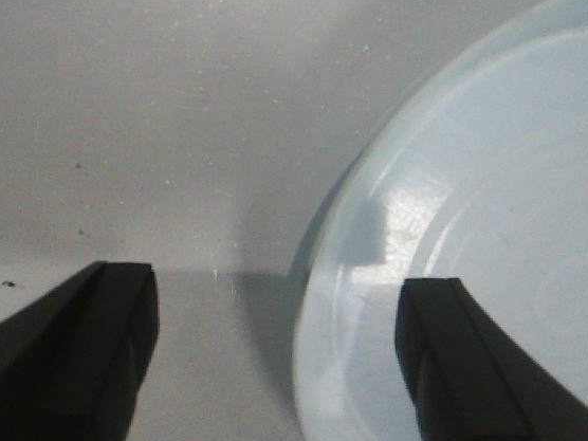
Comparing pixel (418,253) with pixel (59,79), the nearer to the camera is pixel (59,79).
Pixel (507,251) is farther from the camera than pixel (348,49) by 1.1 inches.
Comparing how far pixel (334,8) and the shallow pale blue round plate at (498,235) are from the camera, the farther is the shallow pale blue round plate at (498,235).
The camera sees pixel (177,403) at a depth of 6.1 inches.
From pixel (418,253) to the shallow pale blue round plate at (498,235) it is 1.0 inches.
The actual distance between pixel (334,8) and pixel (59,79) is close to 2.6 inches.
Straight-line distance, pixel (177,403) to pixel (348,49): 4.3 inches.
